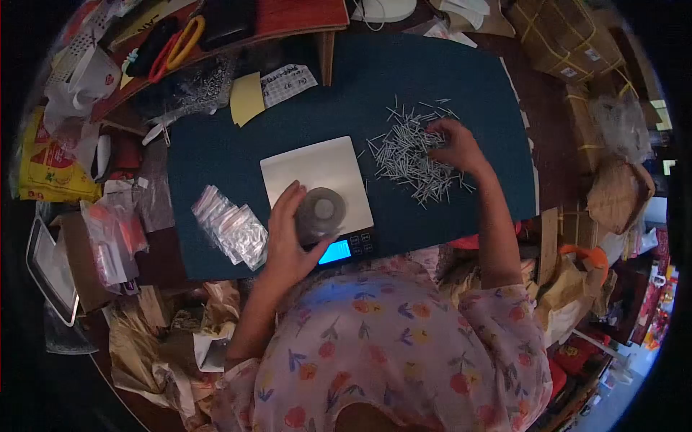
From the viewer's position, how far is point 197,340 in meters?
0.474

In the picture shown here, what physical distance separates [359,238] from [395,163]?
152 millimetres

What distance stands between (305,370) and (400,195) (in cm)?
32.7

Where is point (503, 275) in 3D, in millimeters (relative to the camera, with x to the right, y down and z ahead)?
(270, 105, 301)

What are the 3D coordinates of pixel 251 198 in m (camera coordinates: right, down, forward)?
(-0.173, -0.030, 0.380)

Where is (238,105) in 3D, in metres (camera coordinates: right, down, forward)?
(-0.210, -0.212, 0.356)

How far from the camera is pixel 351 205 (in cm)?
35.5

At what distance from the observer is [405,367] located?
0.178 m

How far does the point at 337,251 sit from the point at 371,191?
4.94 inches

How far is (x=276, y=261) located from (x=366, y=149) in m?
0.247

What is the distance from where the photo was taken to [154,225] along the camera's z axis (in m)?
0.373

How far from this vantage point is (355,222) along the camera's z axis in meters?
0.359

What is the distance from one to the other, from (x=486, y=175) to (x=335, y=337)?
0.317 metres

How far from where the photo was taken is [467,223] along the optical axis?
0.425 m

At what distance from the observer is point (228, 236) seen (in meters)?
0.381

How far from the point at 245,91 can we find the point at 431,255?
532 mm

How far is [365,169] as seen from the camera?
0.396 metres

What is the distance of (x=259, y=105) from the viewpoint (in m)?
0.355
